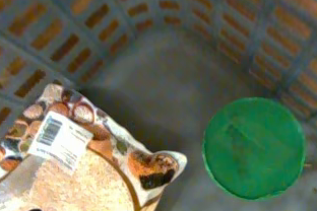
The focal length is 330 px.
### Is the width of the green lid at column 253, row 147 above 10 centimeters? (yes/no)
no

### please estimate depth for the green lid at column 253, row 147
Tell me briefly.
20.9 centimeters or so.

### Looking at this photo, what's the depth of the snack bag at column 69, row 199? Tell me briefly.
27.4 centimeters from the camera.

